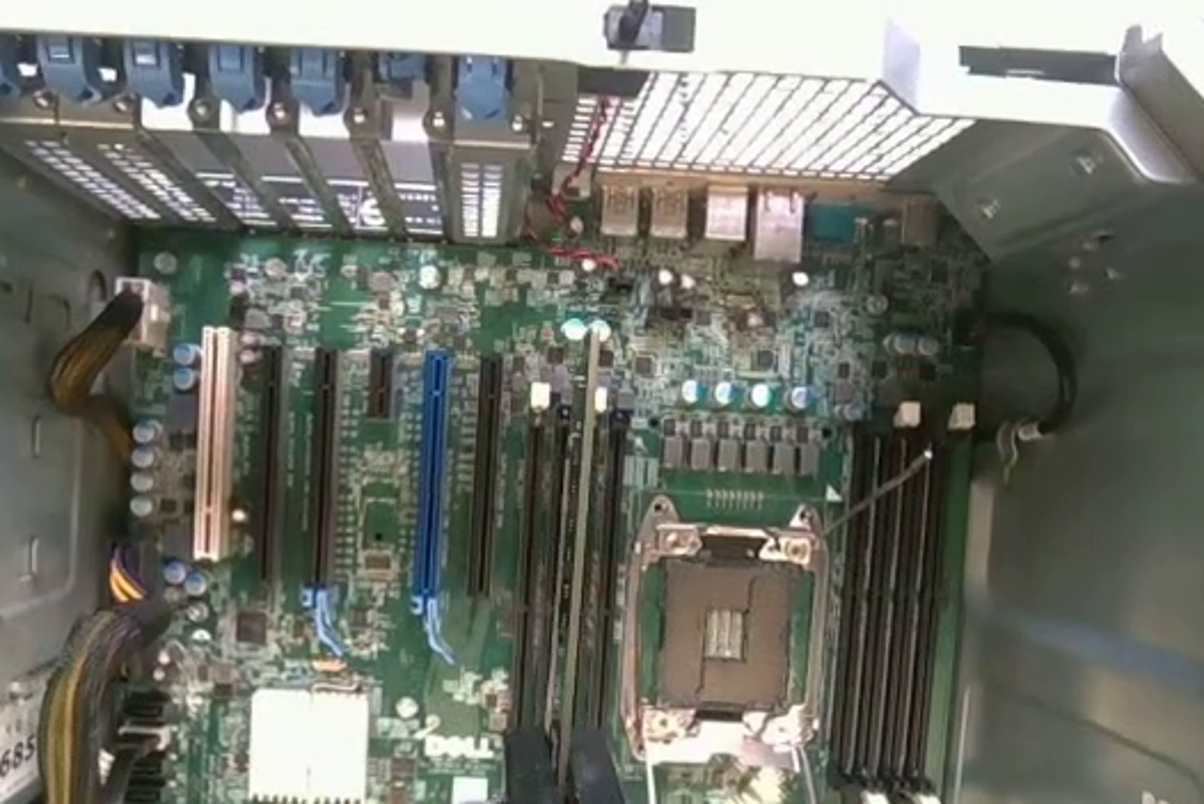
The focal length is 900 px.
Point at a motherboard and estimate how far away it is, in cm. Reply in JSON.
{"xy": [461, 493], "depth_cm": 34.3}
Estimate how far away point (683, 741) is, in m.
0.34
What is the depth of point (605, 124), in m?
0.26
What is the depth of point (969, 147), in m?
0.26
